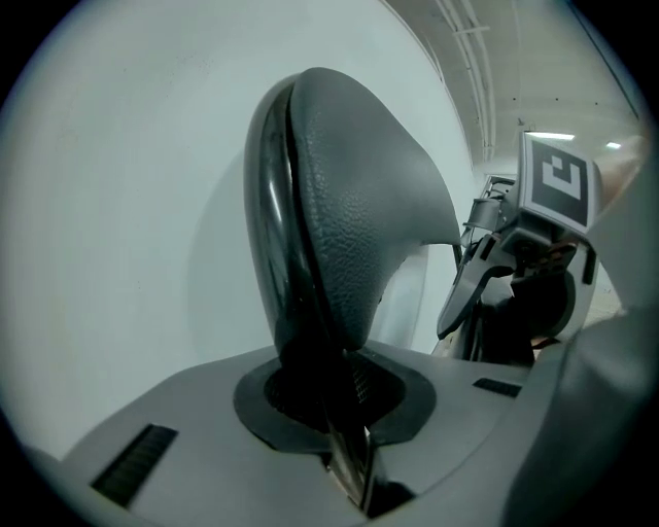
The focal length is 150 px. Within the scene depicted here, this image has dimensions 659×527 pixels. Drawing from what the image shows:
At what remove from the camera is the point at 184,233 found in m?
0.12
